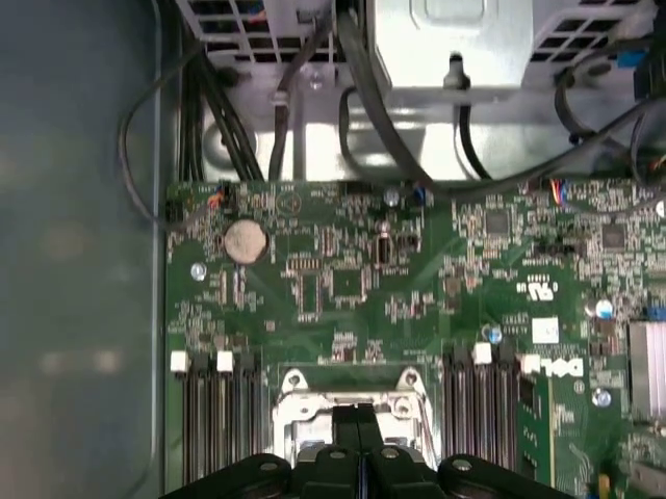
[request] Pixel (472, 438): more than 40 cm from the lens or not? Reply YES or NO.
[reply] NO
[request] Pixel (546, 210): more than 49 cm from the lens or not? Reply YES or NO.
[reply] NO
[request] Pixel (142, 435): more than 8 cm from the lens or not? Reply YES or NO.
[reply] YES
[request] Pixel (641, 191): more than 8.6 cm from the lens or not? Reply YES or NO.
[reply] YES
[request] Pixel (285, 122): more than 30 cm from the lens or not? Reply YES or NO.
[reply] NO
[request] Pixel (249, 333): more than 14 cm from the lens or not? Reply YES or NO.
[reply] YES
